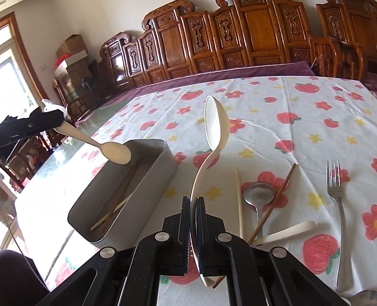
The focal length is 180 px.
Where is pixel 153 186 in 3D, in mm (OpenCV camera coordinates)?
(-54, 51, 261)

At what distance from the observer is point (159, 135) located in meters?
0.442

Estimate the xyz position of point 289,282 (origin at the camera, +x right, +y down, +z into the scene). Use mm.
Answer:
(38, 48, 44)

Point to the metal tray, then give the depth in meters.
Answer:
(148, 178), 0.250 meters

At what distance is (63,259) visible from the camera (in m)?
0.225

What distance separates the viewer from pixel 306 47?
0.801 metres

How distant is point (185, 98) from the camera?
57.7 centimetres

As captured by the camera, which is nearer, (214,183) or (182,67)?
(214,183)

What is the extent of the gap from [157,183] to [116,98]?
5.306 ft

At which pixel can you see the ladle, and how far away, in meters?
[215,127], 0.153 meters

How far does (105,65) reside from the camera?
5.507ft

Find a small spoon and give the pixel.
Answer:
(116, 153)

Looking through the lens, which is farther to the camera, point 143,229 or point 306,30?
point 306,30

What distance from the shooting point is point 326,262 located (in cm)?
11.7

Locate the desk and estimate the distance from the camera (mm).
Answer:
[322,127], 270 mm

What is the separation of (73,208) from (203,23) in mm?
1375

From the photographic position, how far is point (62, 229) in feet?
0.953

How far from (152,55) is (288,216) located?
1.604 metres

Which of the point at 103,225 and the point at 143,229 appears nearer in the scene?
the point at 143,229

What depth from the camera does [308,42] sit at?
0.765 meters

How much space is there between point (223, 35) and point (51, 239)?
1.418 metres
